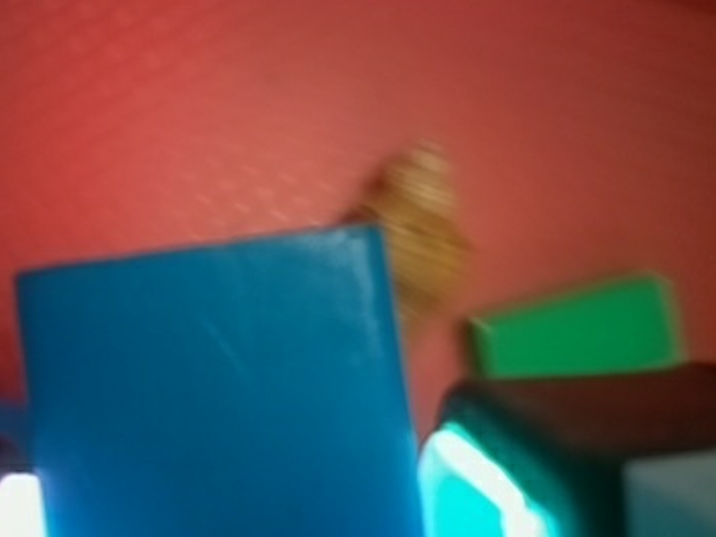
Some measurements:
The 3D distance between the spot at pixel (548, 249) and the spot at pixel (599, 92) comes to 0.055 meters.
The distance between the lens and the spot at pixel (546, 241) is 0.225 meters.
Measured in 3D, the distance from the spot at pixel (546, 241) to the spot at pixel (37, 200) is 0.159 meters.
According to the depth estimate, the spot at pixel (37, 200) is 0.186 meters from the camera.
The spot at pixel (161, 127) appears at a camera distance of 0.196 meters.
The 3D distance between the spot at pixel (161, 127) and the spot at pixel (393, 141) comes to 0.072 meters.
